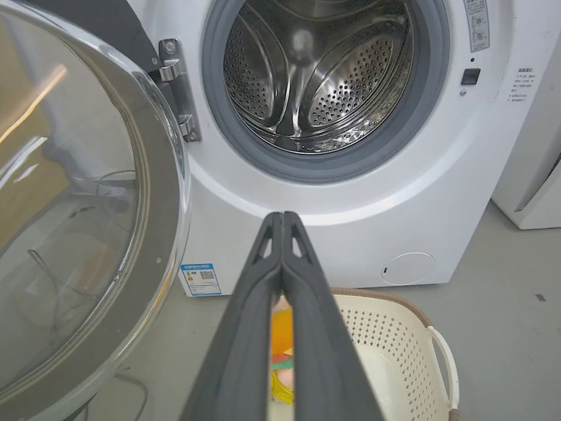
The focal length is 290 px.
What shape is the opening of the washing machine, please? Round
In terms of depth, which comes first from the camera: point column 190, row 96 or point column 199, row 186? Point column 190, row 96
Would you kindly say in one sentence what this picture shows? It shows a gripper in front of an open white washing machine, with a cream basket holding some colourful items on the floor below.
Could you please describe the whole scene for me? A white front-loading washing machine stands on a grey floor with its round door swung open to the left, showing an empty metal drum. Below it sits a cream laundry basket with small holes and a few colourful items inside. The dark grey fingers of a gripper reach into the view from the bottom.
dist point column 296, row 124 to the basket @ column 384, row 327? A rough figure will do. 22 inches
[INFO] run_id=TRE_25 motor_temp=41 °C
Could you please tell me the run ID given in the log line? TRE_25
